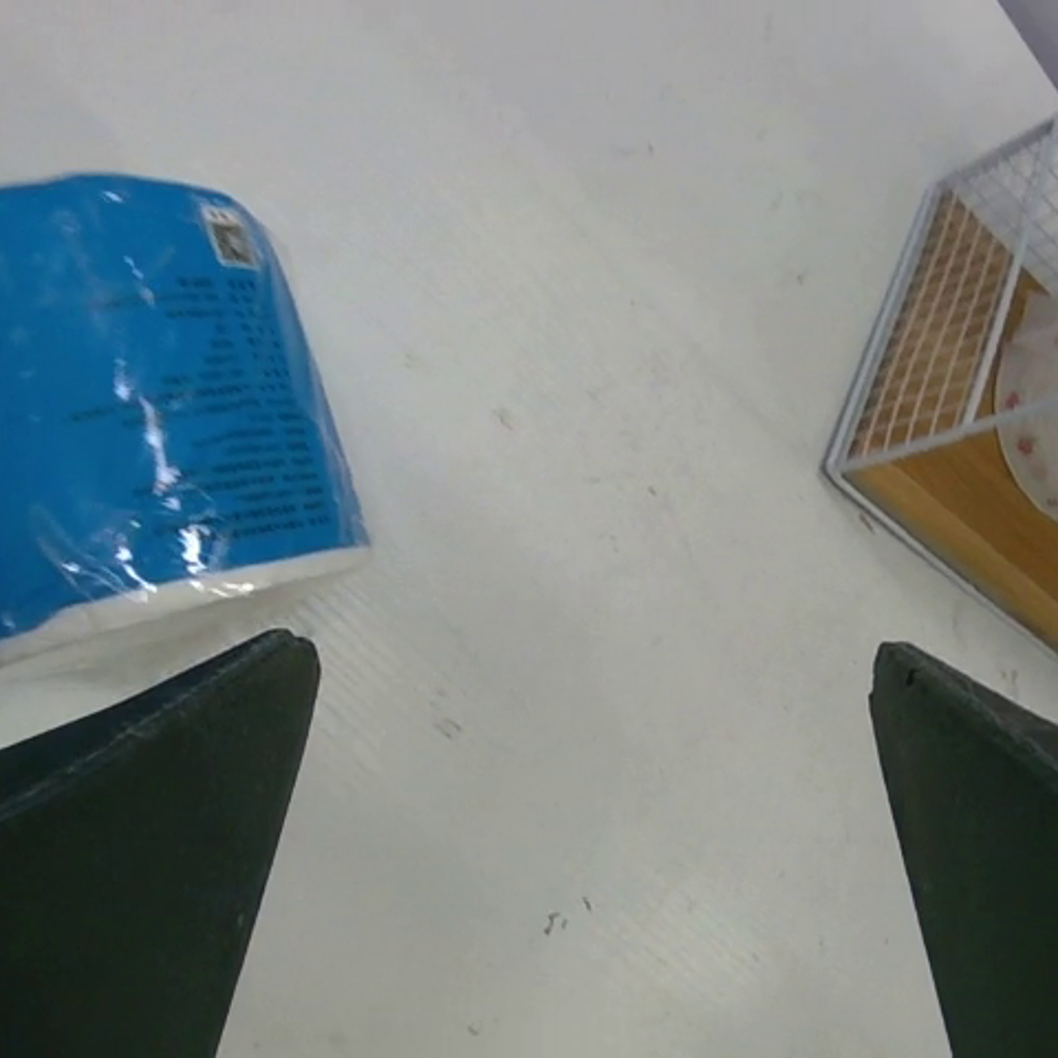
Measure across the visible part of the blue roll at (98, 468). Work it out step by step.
Physical size ≈ 10.2 cm
Opposite edges: (11, 187), (150, 631)
Apparent size = √((150 - 11)² + (631 - 187)²) = 465 px
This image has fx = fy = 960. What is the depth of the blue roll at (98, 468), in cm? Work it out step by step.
Depth = focal length · physical size / apparent size = 960 · 10.2 / 465 = 21.1 cm
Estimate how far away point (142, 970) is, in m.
0.097
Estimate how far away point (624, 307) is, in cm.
41.3
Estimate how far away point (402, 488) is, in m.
0.351
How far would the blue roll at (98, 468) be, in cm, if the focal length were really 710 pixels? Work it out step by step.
Depth = focal length · physical size / apparent size = 710 · 10.2 / 465 = 15.6 cm
